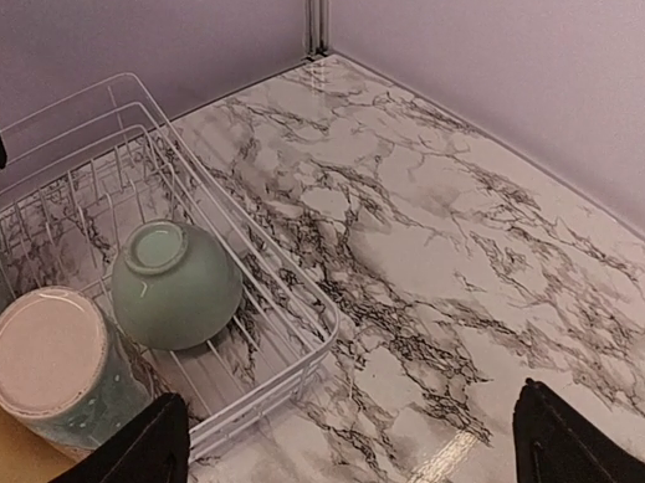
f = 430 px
- If someone wants the gripper to touch the mug, which way, right or left, should they move it in the camera's view?
1) right
2) left
- 2)
- If this photo were mirrored left to right, would the bowl @ column 179, row 284 end up on the left half?
1) yes
2) no
- 2)
- Compared with the spot now at the image centre, does the mug slip out of the picture later or earlier when the camera turns right?
1) later
2) earlier
- 2)
- After turning this image 90 degrees to the right, is the bowl @ column 179, row 284 in the bottom or top half?
1) bottom
2) top
- 2)
